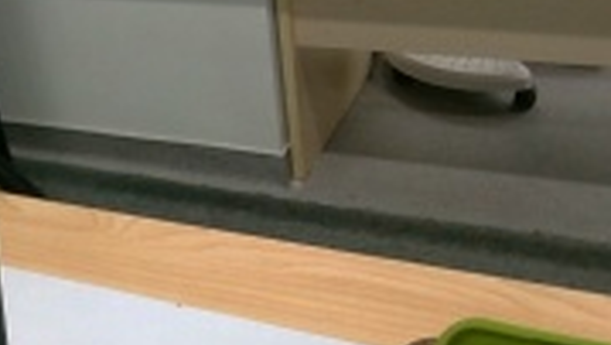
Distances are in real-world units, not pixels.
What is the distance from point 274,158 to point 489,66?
59.9cm

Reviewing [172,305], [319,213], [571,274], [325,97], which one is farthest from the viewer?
[325,97]

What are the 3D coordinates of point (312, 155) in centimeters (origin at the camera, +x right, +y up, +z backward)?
(1.4, 3.9, -174.9)

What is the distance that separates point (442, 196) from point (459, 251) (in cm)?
18.8

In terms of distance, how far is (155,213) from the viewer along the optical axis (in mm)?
1654

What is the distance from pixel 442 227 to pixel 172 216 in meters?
0.586

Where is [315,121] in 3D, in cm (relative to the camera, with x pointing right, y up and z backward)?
(2.2, 11.8, -173.0)

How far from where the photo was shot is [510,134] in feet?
5.968

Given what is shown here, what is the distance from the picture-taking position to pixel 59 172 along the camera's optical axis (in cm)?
182.8

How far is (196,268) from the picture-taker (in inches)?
19.10

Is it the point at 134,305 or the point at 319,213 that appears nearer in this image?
the point at 134,305

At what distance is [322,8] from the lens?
4.774ft

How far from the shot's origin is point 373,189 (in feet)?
5.468

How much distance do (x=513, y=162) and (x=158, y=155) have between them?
82.9 centimetres

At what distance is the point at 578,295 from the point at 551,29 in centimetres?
98.8

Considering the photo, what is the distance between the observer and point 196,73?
1600 mm

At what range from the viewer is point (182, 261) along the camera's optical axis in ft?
1.617

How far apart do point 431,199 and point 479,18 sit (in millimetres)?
423

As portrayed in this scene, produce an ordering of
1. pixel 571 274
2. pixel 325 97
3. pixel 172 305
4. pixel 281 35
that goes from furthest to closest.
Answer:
pixel 325 97
pixel 281 35
pixel 571 274
pixel 172 305

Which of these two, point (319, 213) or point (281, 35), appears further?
point (319, 213)

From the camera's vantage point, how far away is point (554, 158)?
1.718m

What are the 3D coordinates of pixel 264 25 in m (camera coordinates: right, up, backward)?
(-0.083, 0.292, -1.488)

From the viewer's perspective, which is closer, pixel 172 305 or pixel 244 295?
pixel 172 305
